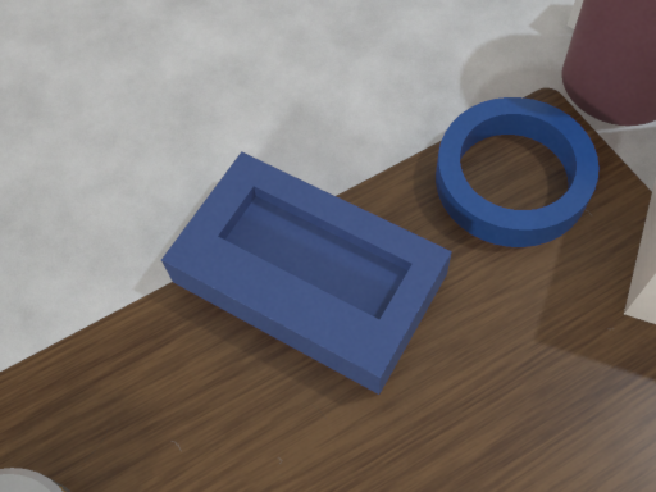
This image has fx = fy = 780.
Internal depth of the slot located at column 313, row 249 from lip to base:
0.012 metres
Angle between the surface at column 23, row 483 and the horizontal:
1 degree
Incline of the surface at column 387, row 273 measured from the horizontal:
0 degrees
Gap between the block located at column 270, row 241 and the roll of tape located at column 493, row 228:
0.034 metres
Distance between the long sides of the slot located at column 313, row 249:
0.042 metres
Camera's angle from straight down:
27 degrees
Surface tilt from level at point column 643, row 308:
90 degrees
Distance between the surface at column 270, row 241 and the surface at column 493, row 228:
0.143 metres
